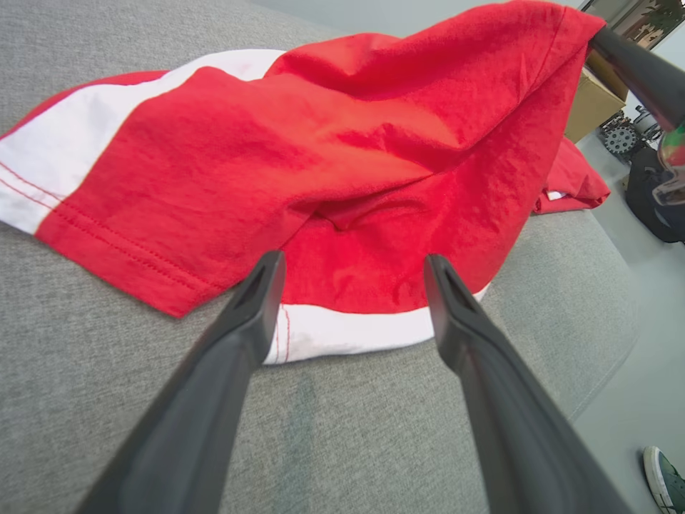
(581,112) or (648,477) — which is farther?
(581,112)

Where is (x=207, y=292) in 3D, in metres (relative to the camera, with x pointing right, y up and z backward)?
(-0.054, -0.014, -0.141)

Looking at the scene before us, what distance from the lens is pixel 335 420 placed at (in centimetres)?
15.3

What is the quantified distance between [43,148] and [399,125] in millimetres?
158

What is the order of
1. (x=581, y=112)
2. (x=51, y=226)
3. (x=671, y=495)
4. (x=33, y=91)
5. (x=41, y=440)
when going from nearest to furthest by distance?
(x=41, y=440)
(x=51, y=226)
(x=33, y=91)
(x=671, y=495)
(x=581, y=112)

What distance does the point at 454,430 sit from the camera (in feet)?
0.61

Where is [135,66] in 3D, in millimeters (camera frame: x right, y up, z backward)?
(-115, 106, -185)

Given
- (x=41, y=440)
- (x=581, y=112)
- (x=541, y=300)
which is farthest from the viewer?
(x=581, y=112)

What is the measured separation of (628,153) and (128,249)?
8.739 ft

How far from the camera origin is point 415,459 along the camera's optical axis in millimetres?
168

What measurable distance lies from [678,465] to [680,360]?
1.570 ft

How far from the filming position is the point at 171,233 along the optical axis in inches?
5.44

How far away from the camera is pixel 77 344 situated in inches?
4.59

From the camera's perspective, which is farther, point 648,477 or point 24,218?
point 648,477

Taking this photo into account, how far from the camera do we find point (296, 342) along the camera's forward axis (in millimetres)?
150

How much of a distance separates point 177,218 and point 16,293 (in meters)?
0.06

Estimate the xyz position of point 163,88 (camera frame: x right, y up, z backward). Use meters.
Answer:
(-0.085, 0.079, -0.158)

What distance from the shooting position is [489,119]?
7.17 inches

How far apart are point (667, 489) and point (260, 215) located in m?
1.01

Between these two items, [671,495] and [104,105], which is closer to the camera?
[104,105]

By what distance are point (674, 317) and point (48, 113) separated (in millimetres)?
1834

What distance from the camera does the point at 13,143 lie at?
12.5 cm

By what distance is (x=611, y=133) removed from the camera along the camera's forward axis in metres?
2.08
